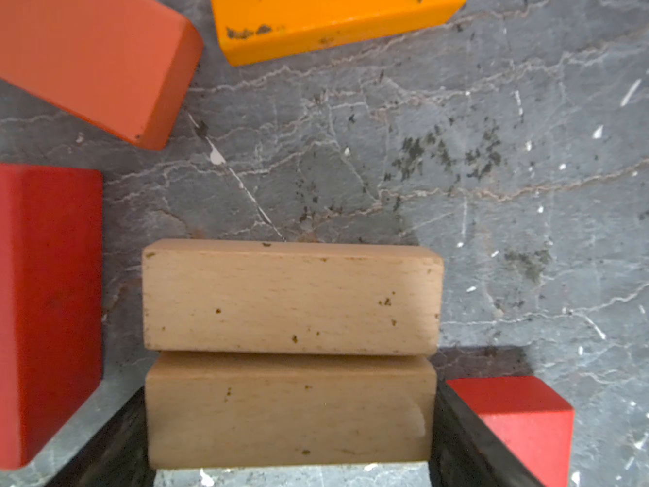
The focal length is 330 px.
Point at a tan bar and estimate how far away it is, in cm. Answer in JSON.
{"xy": [291, 429], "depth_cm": 7.9}
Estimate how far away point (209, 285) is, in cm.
8.0
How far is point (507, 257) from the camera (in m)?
0.096
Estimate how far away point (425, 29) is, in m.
0.088
